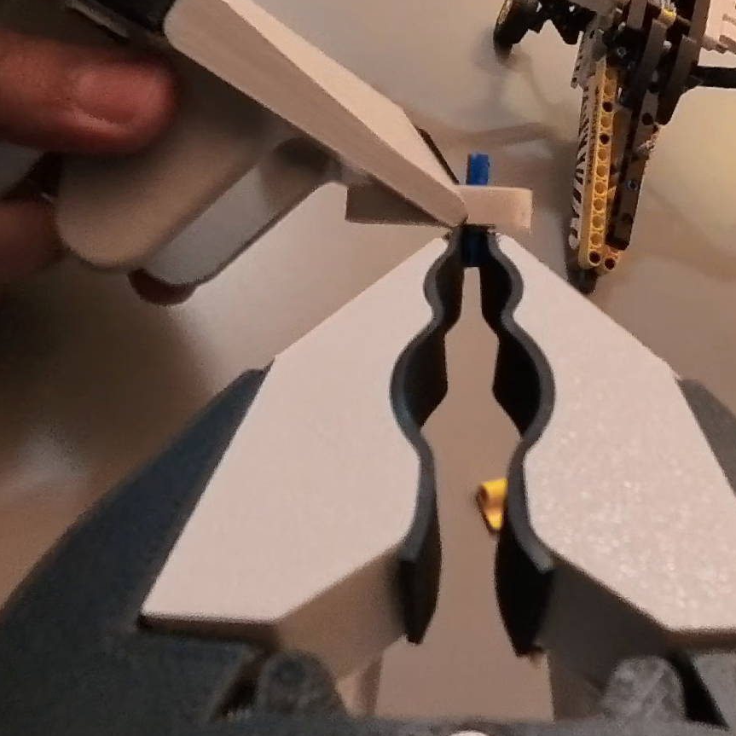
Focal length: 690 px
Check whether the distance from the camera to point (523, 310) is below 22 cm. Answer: Yep.
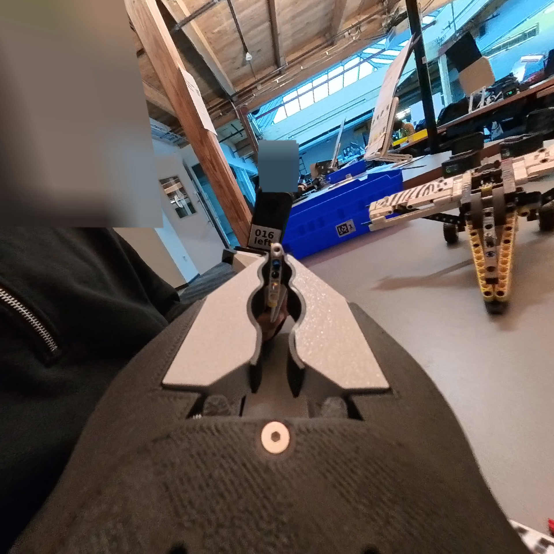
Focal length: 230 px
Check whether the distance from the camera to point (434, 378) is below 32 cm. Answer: Yep.
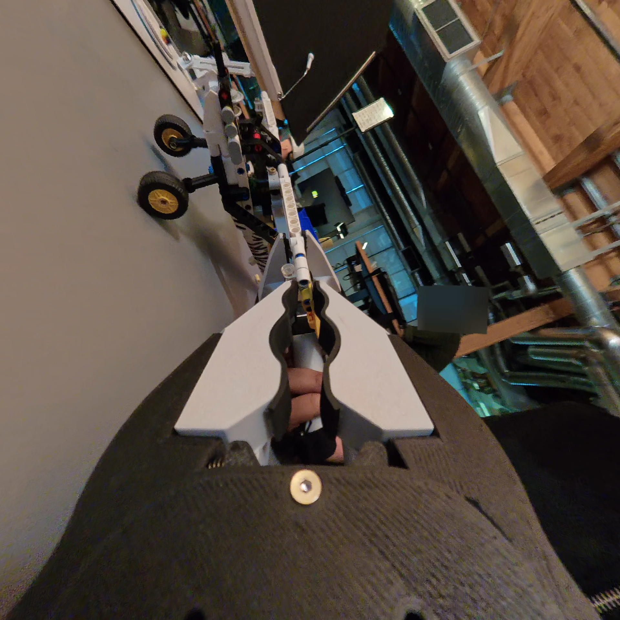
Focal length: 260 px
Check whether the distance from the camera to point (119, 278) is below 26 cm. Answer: Yep.
